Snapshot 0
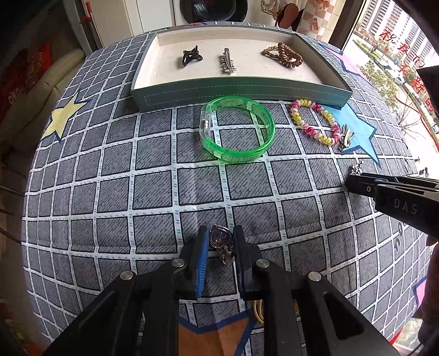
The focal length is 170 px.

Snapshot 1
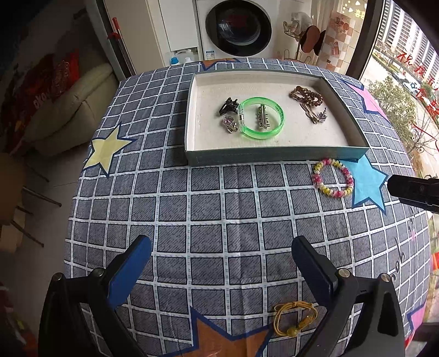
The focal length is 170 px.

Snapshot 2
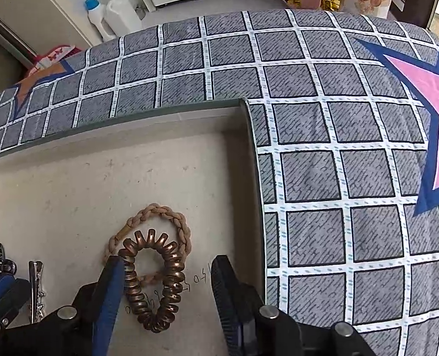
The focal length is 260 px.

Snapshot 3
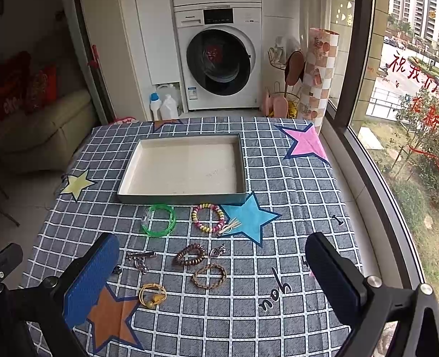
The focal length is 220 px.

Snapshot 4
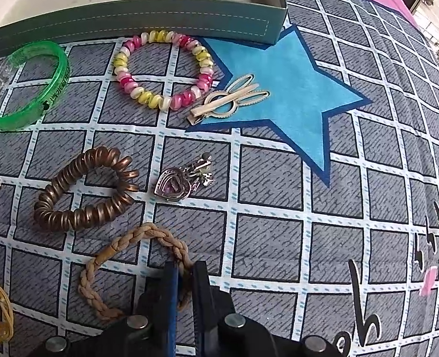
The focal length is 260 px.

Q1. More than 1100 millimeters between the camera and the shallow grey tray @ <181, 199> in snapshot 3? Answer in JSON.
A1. {"answer": false}

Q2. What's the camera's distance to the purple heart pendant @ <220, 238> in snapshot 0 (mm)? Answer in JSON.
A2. {"answer_mm": 126}

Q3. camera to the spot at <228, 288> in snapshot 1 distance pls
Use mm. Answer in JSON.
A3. {"answer_mm": 164}

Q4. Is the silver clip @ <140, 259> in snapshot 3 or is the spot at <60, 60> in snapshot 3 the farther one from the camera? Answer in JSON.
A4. {"answer": "spot at <60, 60> in snapshot 3"}

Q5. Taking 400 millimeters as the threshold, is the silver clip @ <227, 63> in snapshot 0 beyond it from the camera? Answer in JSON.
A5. {"answer": false}

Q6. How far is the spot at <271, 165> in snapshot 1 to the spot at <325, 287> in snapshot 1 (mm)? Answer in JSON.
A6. {"answer_mm": 183}

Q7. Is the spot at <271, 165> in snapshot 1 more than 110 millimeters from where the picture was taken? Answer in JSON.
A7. {"answer": true}

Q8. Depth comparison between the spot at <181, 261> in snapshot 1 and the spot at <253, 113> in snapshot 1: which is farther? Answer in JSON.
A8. {"answer": "spot at <253, 113> in snapshot 1"}

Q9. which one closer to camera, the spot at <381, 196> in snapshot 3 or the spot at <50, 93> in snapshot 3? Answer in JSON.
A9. {"answer": "spot at <381, 196> in snapshot 3"}

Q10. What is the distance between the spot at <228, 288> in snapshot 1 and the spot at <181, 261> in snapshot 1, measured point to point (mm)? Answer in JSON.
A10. {"answer_mm": 62}

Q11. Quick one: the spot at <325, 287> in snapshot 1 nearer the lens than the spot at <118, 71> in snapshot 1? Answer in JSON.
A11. {"answer": true}

